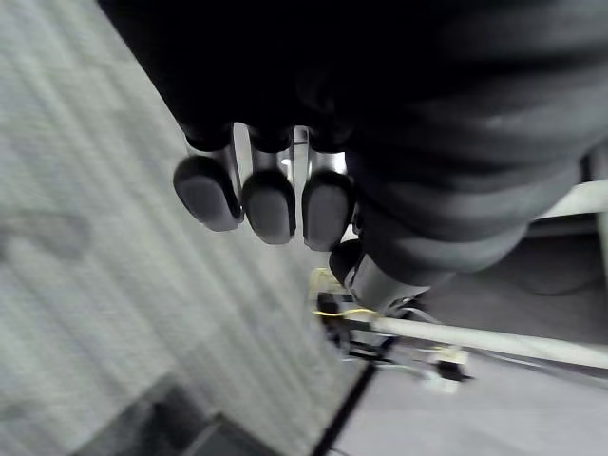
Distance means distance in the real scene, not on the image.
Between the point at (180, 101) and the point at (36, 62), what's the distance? 0.642 m
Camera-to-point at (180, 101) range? 0.079 m
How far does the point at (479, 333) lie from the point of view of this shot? 0.778 m
